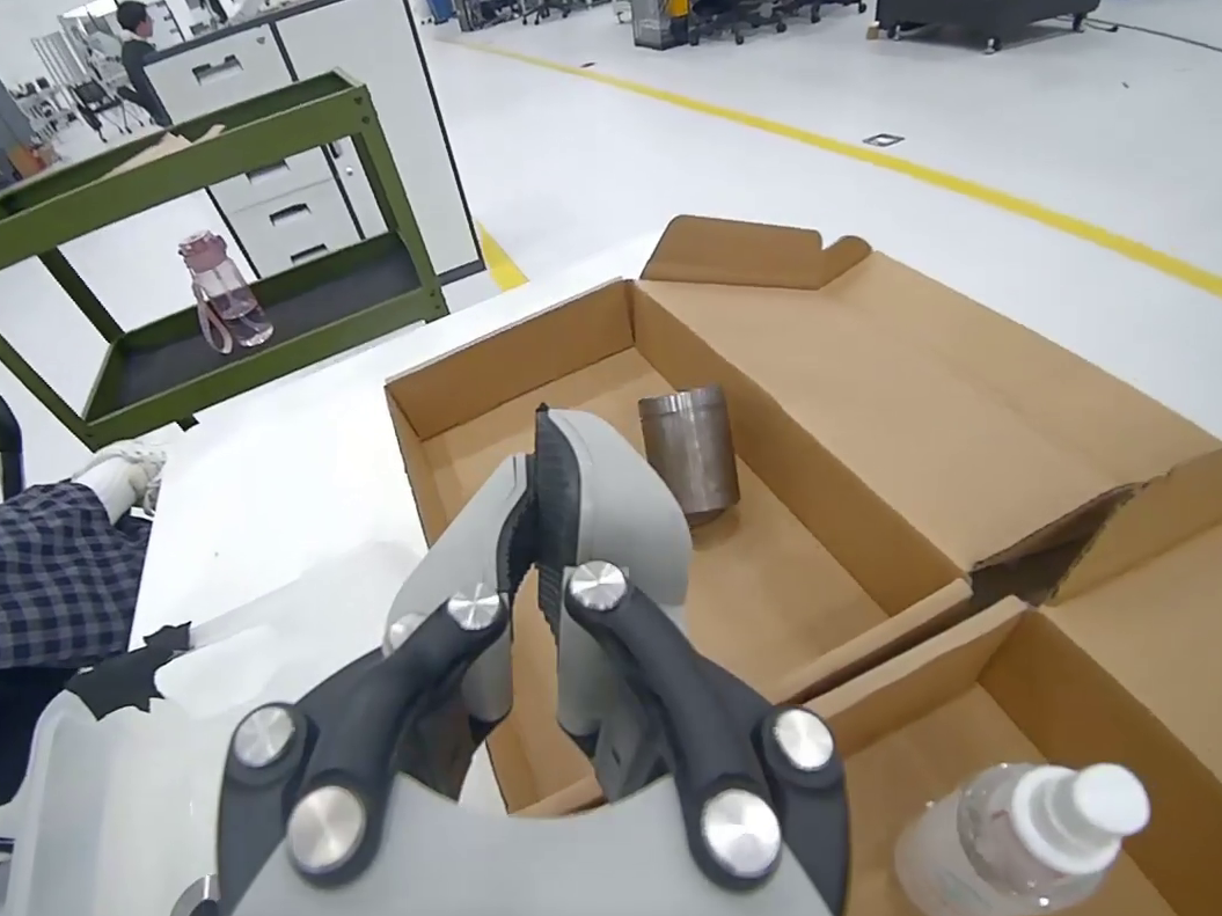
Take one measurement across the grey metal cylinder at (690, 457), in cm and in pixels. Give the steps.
Actual size ≈ 7.9 cm
Edge pixels: (680, 392), (701, 523)
Size in pixels = √((701 − 680)² + (523 − 392)²) = 133 px
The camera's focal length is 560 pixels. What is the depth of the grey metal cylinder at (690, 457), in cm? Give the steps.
Distance = focal length × actual size ÷ size in pixels = 560 × 7.9 ÷ 133 = 33.3 cm
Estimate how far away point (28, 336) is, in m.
2.464
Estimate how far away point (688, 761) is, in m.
0.065
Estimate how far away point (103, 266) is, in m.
2.871
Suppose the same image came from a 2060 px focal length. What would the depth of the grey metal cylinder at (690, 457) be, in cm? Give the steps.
Distance = focal length × actual size ÷ size in pixels = 2060 × 7.9 ÷ 133 = 122.4 cm
